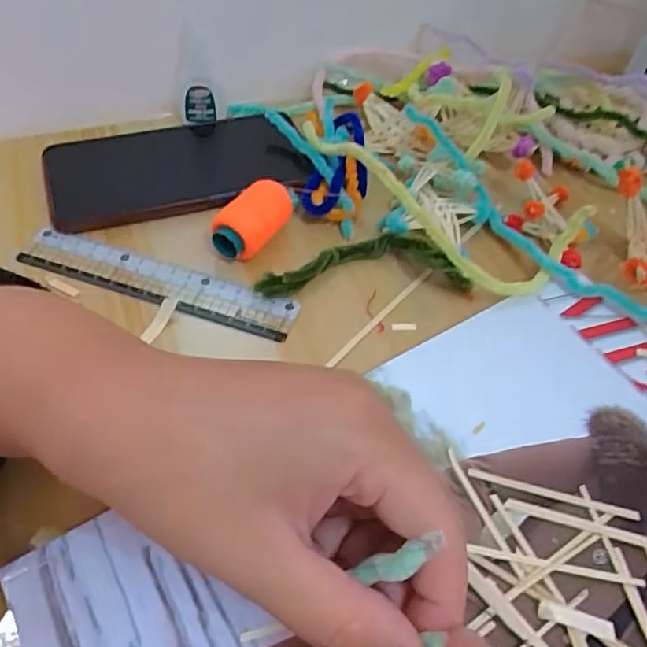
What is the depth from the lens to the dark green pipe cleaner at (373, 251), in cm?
33.3
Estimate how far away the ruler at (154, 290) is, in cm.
32.6
